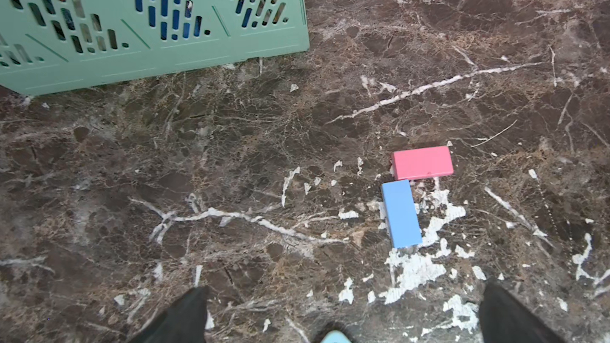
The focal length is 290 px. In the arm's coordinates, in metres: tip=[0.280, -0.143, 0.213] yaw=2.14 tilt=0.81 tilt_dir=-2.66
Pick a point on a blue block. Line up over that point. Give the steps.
Blue block: at (403, 221)
Spot straight below the gripper: (327, 266)
Offset right in the image ~ 0.074 m
Offset up in the image ~ 0.039 m
Image right, in the arm's axes = (cos(yaw), sin(yaw)) = (cos(2.14), sin(2.14)) = (-0.539, 0.842)
Image up, in the arm's axes = (-sin(yaw), cos(yaw)) = (-0.842, -0.539)
Move = offset right * image right + offset up * image up = 0.074 * (-0.539, 0.842) + 0.039 * (-0.842, -0.539) = (-0.073, 0.041) m
New position = tip + move = (0.280, -0.143) + (-0.073, 0.041) = (0.207, -0.102) m
Distance to move = sqrt((-0.073)**2 + 0.041**2) = 0.084 m
Lined up before moving (within 0.02 m)? 0.084 >= 0.02, so no
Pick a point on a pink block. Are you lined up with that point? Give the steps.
Pink block: at (426, 162)
Spot straight below the gripper: (327, 266)
Offset right in the image ~ 0.102 m
Offset up in the image ~ 0.094 m
Image right, in the arm's axes = (cos(yaw), sin(yaw)) = (cos(2.14), sin(2.14)) = (-0.539, 0.842)
Image up, in the arm's axes = (-sin(yaw), cos(yaw)) = (-0.842, -0.539)
Move = offset right * image right + offset up * image up = 0.102 * (-0.539, 0.842) + 0.094 * (-0.842, -0.539) = (-0.134, 0.035) m
New position = tip + move = (0.280, -0.143) + (-0.134, 0.035) = (0.146, -0.108) m
Distance to move = sqrt((-0.134)**2 + 0.035**2) = 0.138 m
Lined up (within 0.02 m)? 0.138 >= 0.02, so no
